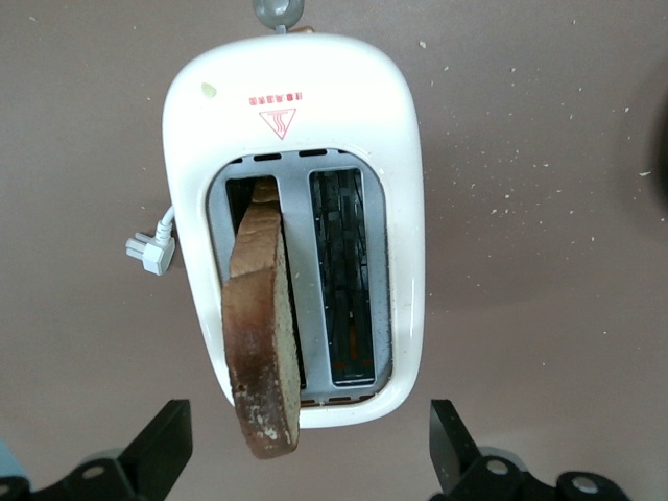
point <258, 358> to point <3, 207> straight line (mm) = 358
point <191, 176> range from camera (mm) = 193
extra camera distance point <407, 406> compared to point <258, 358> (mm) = 299
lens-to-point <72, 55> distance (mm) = 320
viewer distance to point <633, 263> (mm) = 386
